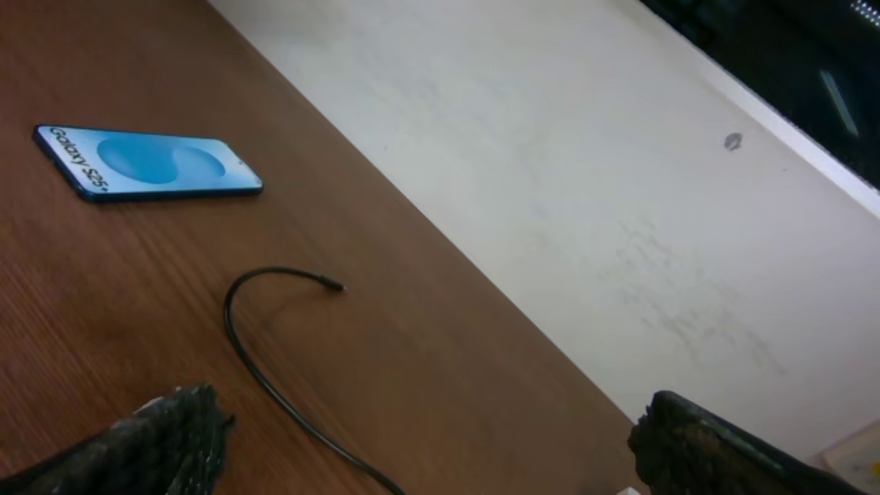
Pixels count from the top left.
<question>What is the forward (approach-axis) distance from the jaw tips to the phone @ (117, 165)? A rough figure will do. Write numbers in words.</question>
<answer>twenty-five centimetres</answer>
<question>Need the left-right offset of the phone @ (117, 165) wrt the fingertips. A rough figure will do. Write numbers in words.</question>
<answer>twenty-four centimetres to the left</answer>
